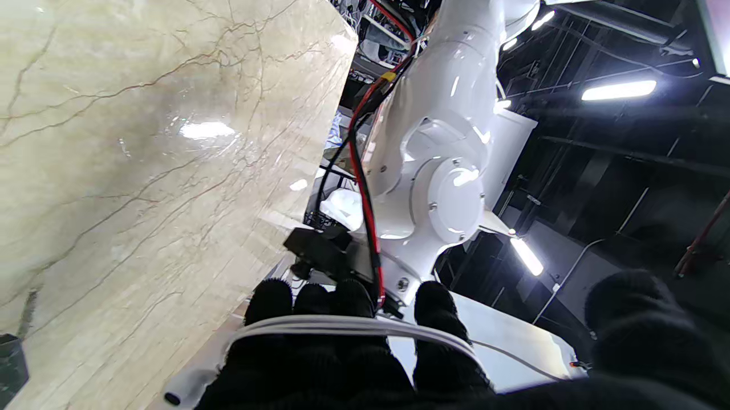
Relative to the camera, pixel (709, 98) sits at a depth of two hundred forty-one centimetres.
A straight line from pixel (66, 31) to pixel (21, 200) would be twelve centimetres long.
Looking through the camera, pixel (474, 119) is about twenty-seven centimetres away.
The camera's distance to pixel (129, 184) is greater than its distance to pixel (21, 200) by nine centimetres.
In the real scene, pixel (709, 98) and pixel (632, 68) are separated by one hundred twenty centimetres, point to point.
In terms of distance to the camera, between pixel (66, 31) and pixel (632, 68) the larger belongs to pixel (632, 68).
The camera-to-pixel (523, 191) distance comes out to four hundred eighty-one centimetres.
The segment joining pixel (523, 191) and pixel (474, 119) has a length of five hundred twelve centimetres.
